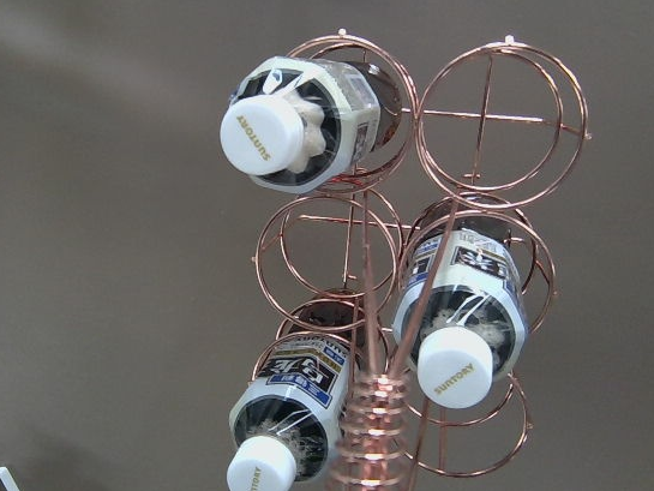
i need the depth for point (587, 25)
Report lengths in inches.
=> approx. 20.6 in
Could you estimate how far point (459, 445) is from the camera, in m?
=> approx. 0.569 m
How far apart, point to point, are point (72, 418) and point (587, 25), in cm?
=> approx. 73.3 cm
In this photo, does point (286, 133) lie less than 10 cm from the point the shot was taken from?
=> no
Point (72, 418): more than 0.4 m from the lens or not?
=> yes
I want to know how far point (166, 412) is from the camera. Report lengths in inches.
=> approx. 26.8 in
